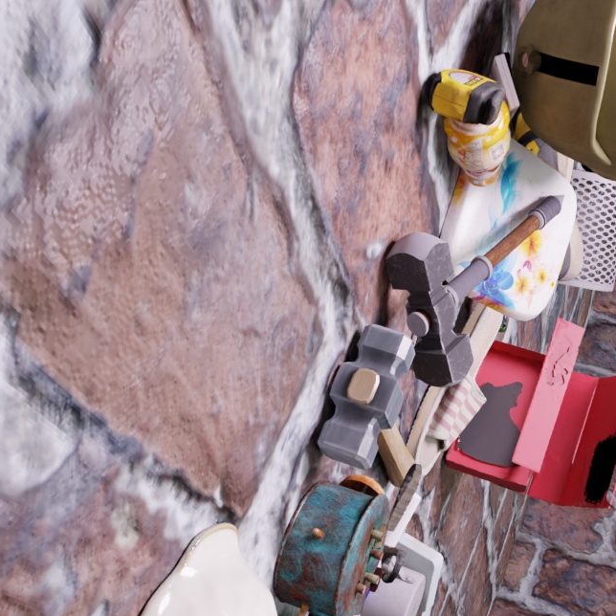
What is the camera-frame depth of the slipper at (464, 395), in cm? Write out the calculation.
Opposite edges: (501, 313), (417, 467)
Real size across the view ≈ 22.3 cm
Size in the image = √((501 - 417)² + (467 - 313)²) = 175 px
Focal length ≈ 880 px
Depth = focal length · real size / size in the image = 880 · 22.3 / 175 = 112.1 cm
